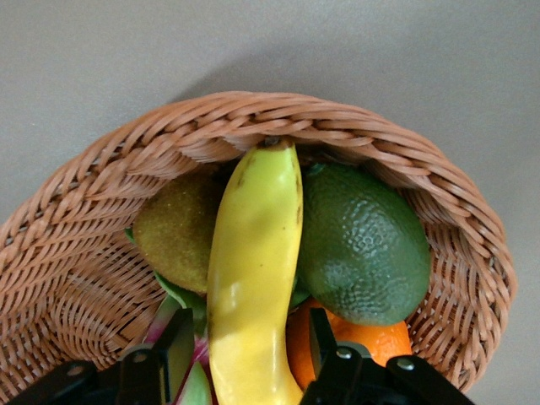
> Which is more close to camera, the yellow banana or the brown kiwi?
The yellow banana, it seems.
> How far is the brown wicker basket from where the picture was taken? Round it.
Depth: 0.23 m.
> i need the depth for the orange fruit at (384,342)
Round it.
Maybe 0.17 m.
